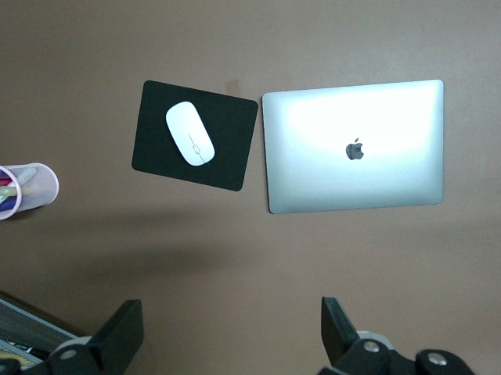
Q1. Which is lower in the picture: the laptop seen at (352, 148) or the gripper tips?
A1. the gripper tips

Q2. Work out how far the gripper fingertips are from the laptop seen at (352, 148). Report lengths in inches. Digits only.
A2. 16.7

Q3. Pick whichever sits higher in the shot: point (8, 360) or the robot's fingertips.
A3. the robot's fingertips

